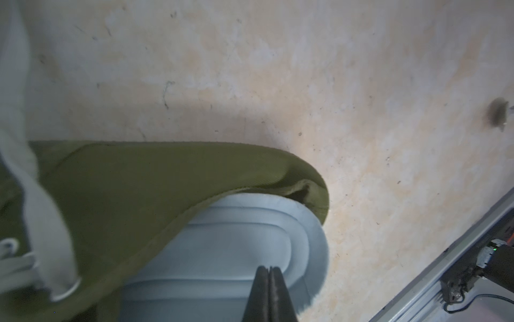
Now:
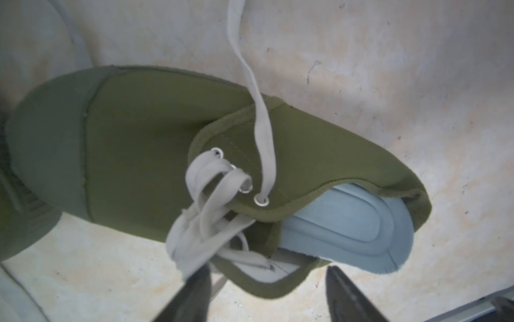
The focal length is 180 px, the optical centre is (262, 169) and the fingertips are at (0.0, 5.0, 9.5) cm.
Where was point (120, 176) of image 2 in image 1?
out of view
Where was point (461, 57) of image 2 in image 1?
[334, 35]
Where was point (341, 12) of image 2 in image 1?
[175, 21]
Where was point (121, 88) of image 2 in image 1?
out of view
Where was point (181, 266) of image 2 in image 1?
out of view
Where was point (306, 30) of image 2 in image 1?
[139, 50]
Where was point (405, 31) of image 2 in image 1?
[262, 23]
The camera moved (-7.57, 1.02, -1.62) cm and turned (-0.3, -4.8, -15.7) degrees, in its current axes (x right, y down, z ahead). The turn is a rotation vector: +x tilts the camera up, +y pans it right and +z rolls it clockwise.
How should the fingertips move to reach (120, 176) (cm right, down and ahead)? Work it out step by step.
Same point in image 1: out of view, so can't triangulate
Estimated depth ≈ 10.4 cm
Right of the camera = (x - centre x) · depth / focal length = (120 - 262) · 10.4 / 180 = -8.2 cm
Down from the camera = (y - centre y) · depth / focal length = (176 - 169) · 10.4 / 180 = 0.4 cm
From the fingertips = (right, down, depth) - fingertips = (-8.2, 0.4, 10.4) - (0.0, 5.0, 9.5) = (-8.2, -4.6, 0.9) cm
Between the fingers? no
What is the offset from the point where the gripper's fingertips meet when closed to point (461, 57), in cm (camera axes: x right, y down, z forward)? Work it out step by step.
Same point in image 1: (334, 35)
Lens distortion: small
Corrected for the turn = (334, 35) rotated by (0.3, 4.8, 15.7) degrees = (388, 55)
Disparity in x = 388 - 461 = -73 px
Pixels from centre = 388 - 262 = 126 px
Depth = (focal length · move right - pixels from centre · move ahead) / disparity = (180 · (-7.57) - 126 · (-1.62)) / (-73) = (-1362.6 - (-204.12)) / (-73) = -1158.48 / (-73) = 15.9 cm
Right of the camera ≈ 17.6 cm
Down from the camera ≈ -9.4 cm
From the fingertips = (right, down, depth) - fingertips = (17.6, -9.4, 15.9) - (0.0, 5.0, 9.5) = (17.6, -14.4, 6.4) cm
Between the fingers? no
